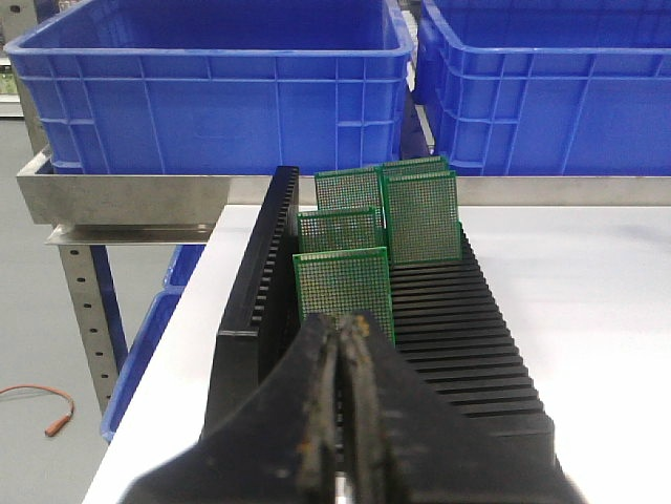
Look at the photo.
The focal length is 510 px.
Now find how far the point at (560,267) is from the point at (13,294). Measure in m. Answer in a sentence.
A straight line from the point at (13,294) to the point at (560,267) would be 1.857 metres long.
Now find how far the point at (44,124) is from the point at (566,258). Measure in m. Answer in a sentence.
A straight line from the point at (566,258) to the point at (44,124) would be 0.575 metres long.
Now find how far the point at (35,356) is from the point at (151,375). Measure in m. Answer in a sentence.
A straight line from the point at (151,375) to the point at (35,356) would be 1.385 metres long.
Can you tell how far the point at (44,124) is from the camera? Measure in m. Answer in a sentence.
In camera coordinates, the point at (44,124) has a depth of 0.580 metres.
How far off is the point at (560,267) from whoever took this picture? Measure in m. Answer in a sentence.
In camera coordinates, the point at (560,267) has a depth of 0.491 metres.
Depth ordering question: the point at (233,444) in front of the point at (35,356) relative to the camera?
Yes
